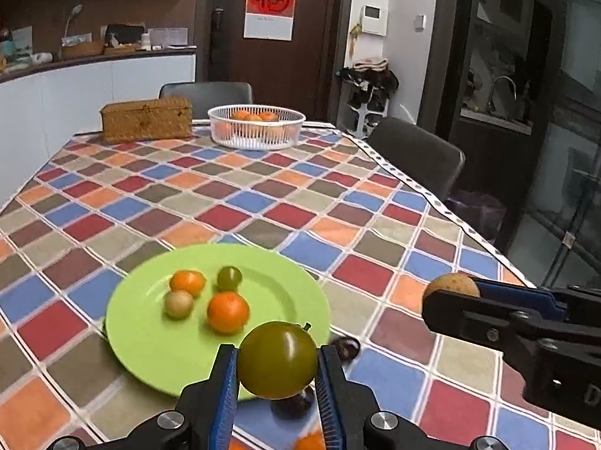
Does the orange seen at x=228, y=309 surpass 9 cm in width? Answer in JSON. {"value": false}
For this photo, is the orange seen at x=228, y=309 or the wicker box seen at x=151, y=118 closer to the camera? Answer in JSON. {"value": "orange"}
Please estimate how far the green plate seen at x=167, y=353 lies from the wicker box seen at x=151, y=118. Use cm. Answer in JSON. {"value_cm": 74.5}
